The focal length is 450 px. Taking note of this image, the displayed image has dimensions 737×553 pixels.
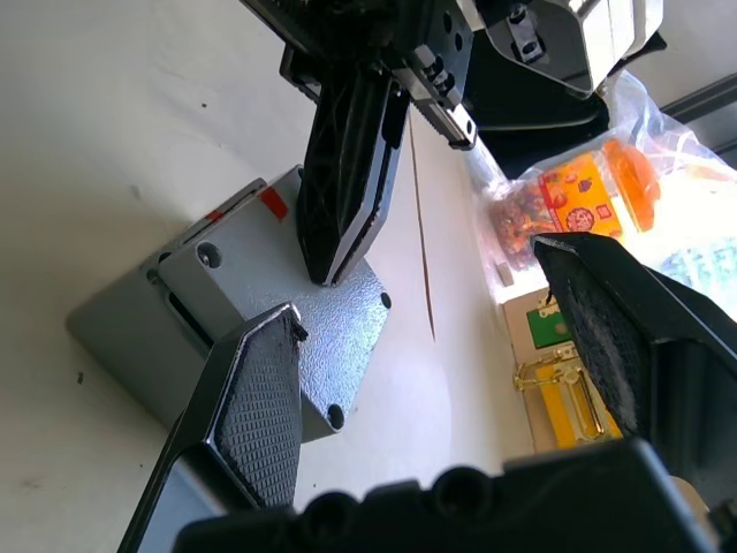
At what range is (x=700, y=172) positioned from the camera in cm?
45.7

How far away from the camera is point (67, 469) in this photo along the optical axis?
0.096 m

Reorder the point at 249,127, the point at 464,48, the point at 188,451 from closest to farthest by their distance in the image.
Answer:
the point at 188,451 < the point at 464,48 < the point at 249,127

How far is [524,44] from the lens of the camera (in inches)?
6.09

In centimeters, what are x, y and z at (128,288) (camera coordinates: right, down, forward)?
(-5.5, 0.3, 10.3)

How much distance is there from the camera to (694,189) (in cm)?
46.2

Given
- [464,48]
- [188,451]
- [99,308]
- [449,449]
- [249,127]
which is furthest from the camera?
[449,449]

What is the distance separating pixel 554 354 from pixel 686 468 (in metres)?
0.367

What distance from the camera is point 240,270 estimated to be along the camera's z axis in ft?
0.371

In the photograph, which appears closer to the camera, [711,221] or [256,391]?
[256,391]

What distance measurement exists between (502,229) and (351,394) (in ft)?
1.519

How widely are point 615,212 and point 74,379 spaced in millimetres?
509

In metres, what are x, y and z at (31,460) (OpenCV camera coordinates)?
(-0.068, 0.038, 0.091)

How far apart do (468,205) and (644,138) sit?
0.196m

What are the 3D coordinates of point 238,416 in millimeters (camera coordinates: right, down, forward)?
(-20, 22, 71)

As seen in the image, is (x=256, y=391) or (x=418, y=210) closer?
(x=256, y=391)

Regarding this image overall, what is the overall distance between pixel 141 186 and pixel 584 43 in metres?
0.143

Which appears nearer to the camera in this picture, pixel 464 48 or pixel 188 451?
pixel 188 451

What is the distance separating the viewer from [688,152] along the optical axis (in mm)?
458

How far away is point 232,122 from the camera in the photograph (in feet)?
0.613

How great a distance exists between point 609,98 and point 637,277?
1.813 feet

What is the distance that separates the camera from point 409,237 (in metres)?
0.337

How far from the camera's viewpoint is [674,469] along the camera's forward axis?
0.211 feet
